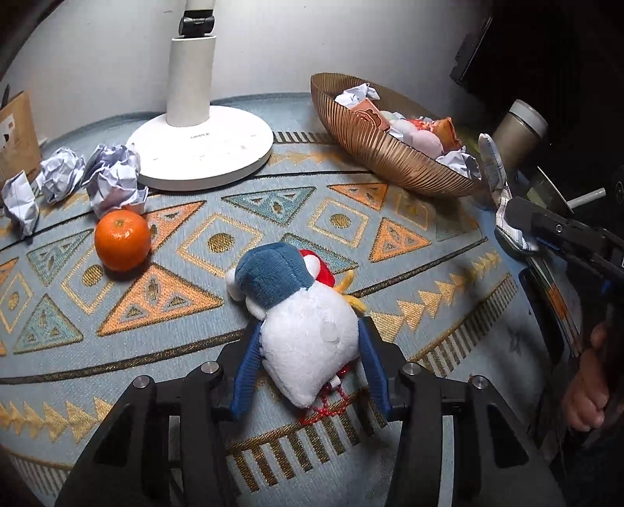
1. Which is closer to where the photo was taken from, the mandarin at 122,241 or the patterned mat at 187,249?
the mandarin
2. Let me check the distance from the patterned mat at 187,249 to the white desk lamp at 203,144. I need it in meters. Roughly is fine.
0.11m
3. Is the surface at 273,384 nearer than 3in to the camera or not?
no
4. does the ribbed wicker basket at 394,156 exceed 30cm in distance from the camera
no
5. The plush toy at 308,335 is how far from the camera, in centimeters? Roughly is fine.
10cm
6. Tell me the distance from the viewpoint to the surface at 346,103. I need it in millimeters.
229mm
